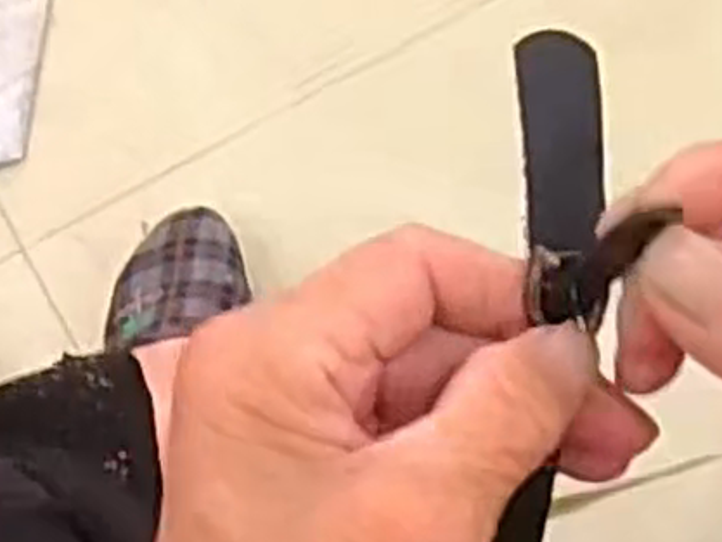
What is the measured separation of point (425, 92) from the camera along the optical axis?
82.1cm

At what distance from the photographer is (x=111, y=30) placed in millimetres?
860

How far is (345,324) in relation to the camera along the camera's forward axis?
0.738 ft

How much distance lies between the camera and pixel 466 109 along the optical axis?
80.7 cm

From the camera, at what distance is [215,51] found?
857 millimetres

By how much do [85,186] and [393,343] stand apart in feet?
2.047

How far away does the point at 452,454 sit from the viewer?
0.714 ft

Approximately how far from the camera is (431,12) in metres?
0.846

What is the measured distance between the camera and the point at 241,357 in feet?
0.723

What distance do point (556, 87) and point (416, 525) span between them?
0.101 m

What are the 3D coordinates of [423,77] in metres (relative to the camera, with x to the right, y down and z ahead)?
(0.041, -0.131, 0.827)

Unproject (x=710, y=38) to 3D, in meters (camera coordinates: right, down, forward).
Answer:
(0.228, -0.152, 0.815)

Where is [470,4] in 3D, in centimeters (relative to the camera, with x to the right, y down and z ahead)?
(7.4, -18.1, 83.7)

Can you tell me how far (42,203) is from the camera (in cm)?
81.6
